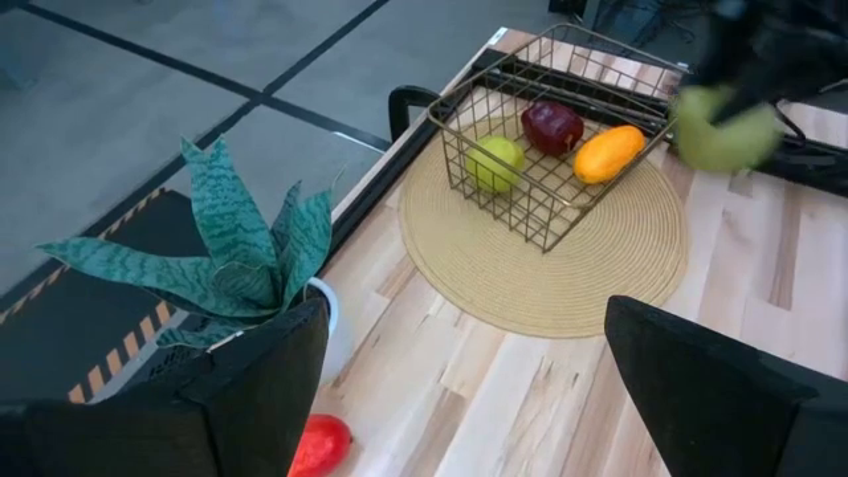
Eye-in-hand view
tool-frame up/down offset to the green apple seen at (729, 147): 8 millimetres up.
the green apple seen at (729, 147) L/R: Right.
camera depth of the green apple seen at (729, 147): 366 millimetres.
